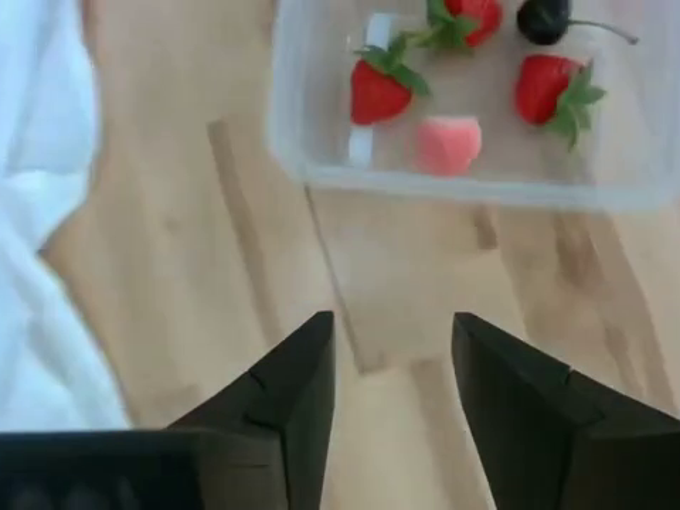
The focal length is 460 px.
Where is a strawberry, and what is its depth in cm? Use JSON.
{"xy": [557, 94], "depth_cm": 21.8}
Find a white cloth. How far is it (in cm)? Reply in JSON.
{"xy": [10, 370], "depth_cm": 25.5}
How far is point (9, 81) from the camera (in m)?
0.261
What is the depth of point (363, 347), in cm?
24.1
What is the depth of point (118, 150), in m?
0.263
